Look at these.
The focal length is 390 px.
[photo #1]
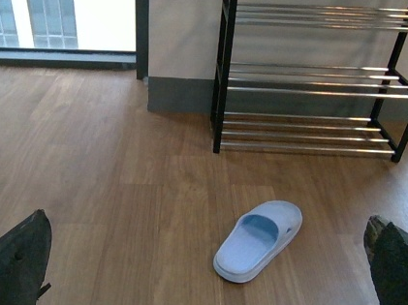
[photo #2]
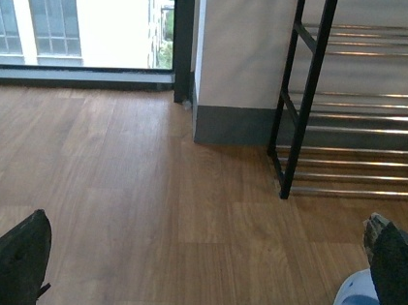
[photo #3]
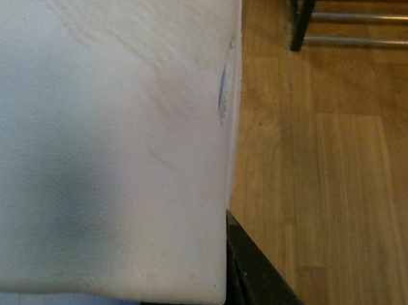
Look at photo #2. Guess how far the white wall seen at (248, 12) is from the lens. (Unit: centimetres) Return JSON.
{"value_cm": 85.1}
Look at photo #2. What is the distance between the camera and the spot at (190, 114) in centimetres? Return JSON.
{"value_cm": 122.7}
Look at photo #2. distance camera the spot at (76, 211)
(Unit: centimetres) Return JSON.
{"value_cm": 81.8}
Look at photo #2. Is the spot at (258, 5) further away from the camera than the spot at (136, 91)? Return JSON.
{"value": false}
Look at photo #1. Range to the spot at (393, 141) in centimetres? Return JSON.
{"value_cm": 111.5}
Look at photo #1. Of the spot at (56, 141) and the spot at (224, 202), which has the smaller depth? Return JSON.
{"value": "spot at (224, 202)"}
